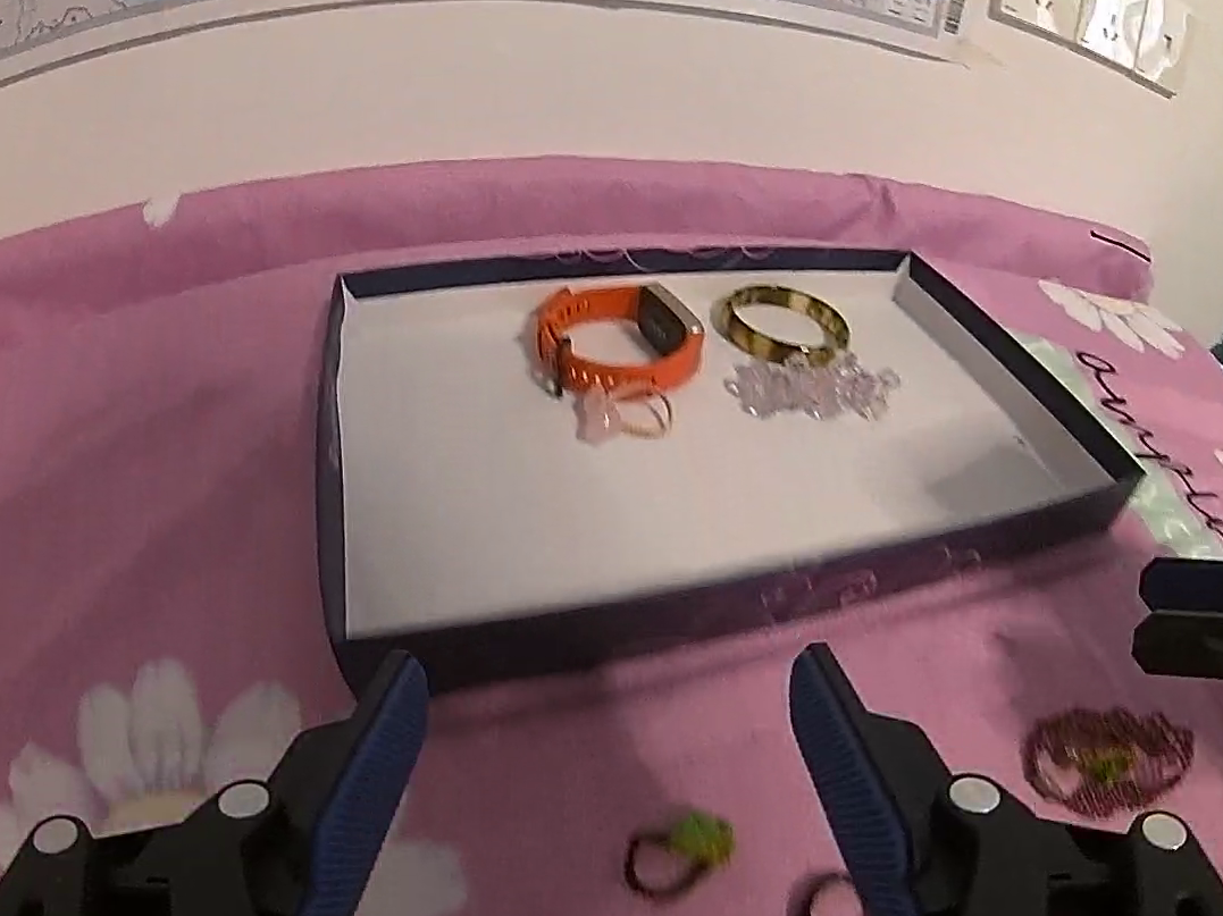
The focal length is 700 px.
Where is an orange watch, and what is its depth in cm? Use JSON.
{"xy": [671, 330], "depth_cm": 27.7}
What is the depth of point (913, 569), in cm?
19.6
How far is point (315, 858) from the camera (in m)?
0.067
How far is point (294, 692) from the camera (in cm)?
16.5
